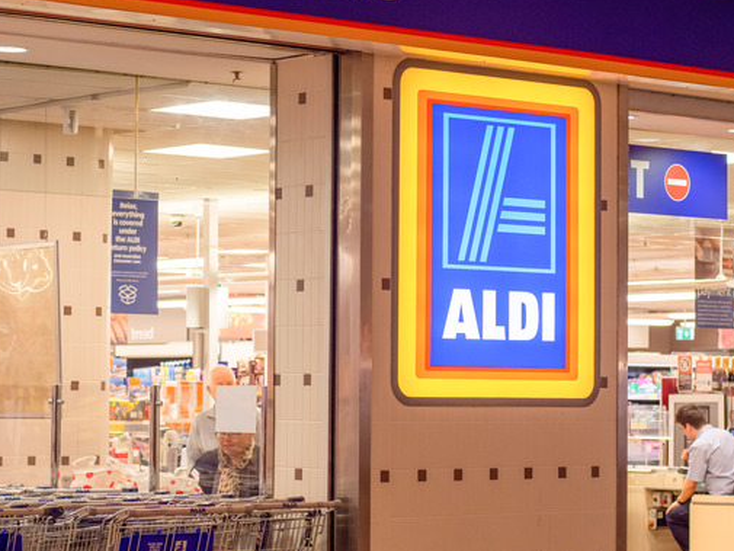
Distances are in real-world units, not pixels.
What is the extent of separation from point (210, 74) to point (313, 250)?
1.18 m

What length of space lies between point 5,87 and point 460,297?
8.58 feet

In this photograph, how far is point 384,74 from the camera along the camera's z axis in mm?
6582

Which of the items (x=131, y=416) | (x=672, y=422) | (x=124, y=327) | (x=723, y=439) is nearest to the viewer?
(x=131, y=416)

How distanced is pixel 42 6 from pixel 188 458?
8.70 ft

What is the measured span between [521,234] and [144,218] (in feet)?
8.55

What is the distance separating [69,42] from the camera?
6.49 meters

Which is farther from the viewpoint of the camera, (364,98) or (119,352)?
(119,352)

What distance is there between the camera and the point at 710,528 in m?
11.5

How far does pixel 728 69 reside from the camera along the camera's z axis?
710cm

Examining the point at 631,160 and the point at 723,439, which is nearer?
the point at 631,160

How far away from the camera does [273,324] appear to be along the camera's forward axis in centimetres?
678

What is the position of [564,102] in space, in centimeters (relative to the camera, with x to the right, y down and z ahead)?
(98, -86, 707)

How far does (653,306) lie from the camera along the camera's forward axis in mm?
33772

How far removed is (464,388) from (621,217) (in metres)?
1.26

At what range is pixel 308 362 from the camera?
21.8ft

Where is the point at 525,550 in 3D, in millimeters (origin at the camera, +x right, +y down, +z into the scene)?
(758, 1314, 6804)

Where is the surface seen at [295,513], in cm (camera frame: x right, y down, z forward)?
(-31, 104, 625)

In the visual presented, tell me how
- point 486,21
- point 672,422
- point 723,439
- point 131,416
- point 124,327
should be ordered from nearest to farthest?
point 486,21 < point 131,416 < point 124,327 < point 723,439 < point 672,422

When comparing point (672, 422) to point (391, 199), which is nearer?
point (391, 199)

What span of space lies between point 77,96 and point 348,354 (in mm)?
2166

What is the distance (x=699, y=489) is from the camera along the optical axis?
491 inches

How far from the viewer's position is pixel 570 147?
707cm
